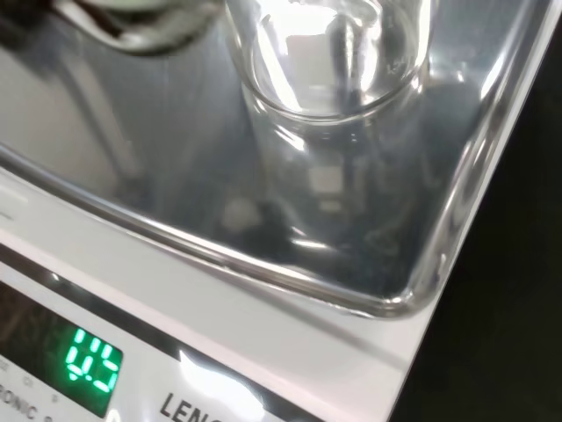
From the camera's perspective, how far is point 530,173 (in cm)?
22.1

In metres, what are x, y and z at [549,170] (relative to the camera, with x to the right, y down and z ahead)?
(0.108, -0.017, 0.221)

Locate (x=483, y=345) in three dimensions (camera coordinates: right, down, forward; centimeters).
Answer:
(7.3, 4.9, 19.9)

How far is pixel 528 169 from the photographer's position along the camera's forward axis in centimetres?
22.2

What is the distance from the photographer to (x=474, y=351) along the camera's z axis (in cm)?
19.8

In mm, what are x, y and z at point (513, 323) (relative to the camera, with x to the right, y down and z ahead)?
(85, 41, 200)

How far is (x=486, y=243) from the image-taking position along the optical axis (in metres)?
0.213

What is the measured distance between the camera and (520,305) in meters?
0.202

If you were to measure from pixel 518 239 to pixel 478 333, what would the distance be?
0.135 feet

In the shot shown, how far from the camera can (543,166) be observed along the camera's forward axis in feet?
0.727

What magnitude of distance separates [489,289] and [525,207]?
3.8cm

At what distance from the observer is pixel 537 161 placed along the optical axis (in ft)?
0.732

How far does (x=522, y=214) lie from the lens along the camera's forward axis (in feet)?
0.706

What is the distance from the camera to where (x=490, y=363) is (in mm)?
196

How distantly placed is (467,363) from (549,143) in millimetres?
98
